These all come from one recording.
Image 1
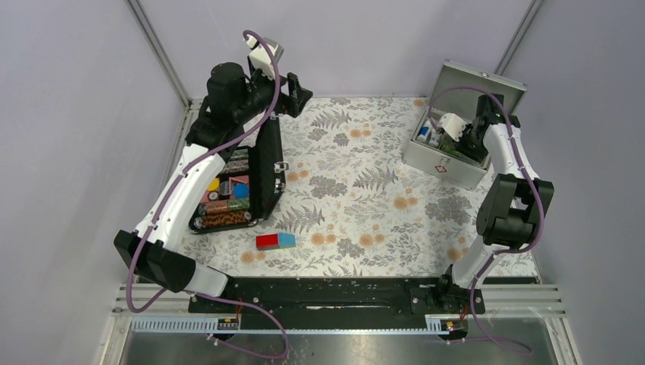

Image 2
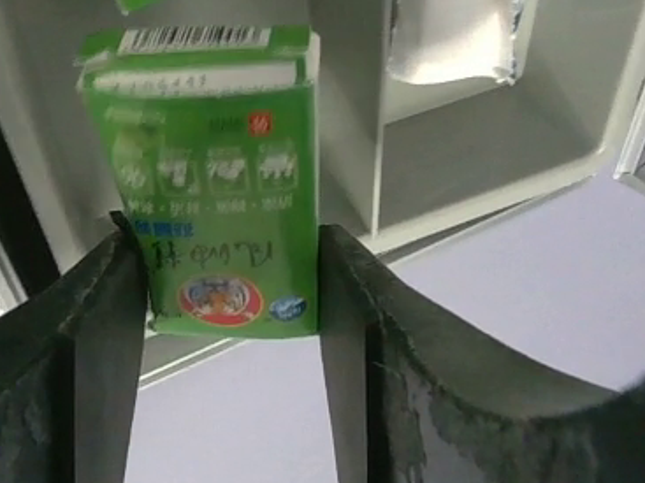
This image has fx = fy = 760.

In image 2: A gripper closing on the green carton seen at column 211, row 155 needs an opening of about 1.3 inches.
